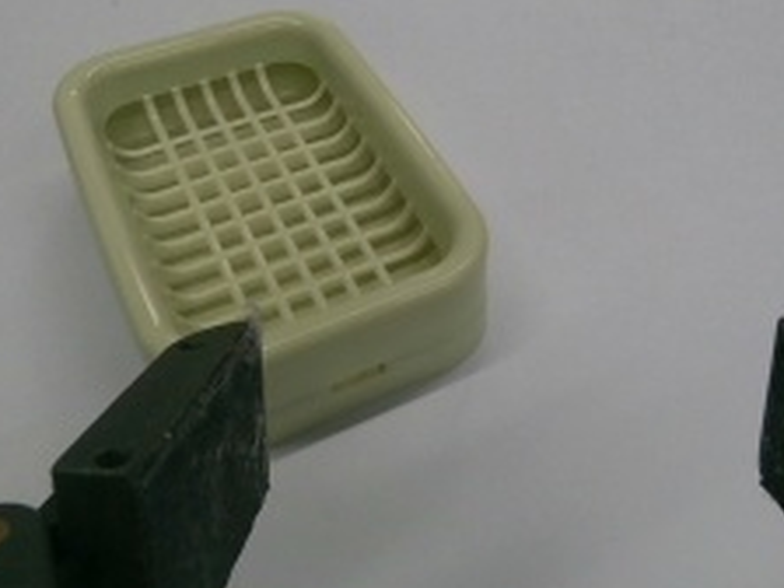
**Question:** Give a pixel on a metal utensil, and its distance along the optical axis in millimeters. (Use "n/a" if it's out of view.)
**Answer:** n/a

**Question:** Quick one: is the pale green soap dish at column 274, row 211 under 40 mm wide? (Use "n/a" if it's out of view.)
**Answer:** No.

